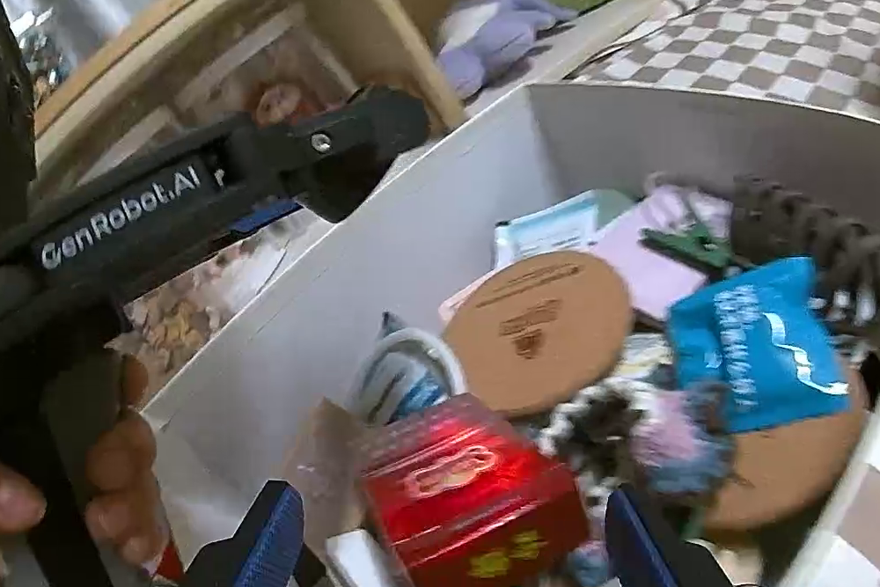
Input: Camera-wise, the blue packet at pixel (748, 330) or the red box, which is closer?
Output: red box
